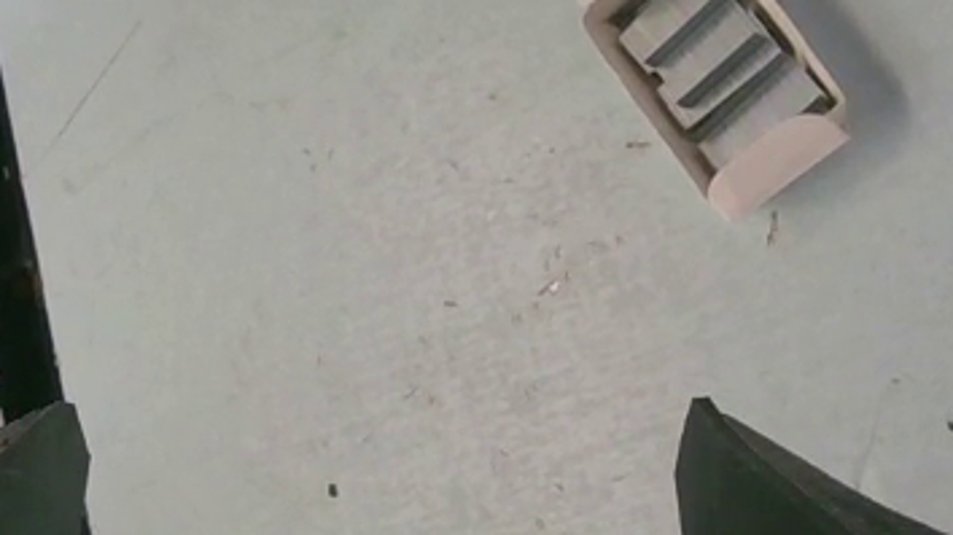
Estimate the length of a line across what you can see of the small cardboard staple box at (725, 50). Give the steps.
True size ≈ 3.5 cm
Endpoints: (644, 113), (781, 8)
Apparent size = √((781 - 644)² + (113 - 8)²) = 173 px
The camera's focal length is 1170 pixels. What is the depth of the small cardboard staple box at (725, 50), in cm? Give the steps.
Depth = focal length × true size / apparent size = 1170 × 3.5 / 173 = 23.7 cm
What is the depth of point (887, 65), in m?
0.234
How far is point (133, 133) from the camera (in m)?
0.374
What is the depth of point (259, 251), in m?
0.339
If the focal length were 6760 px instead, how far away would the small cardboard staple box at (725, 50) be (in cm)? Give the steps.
Depth = focal length × true size / apparent size = 6760 × 3.5 / 173 = 136.8 cm
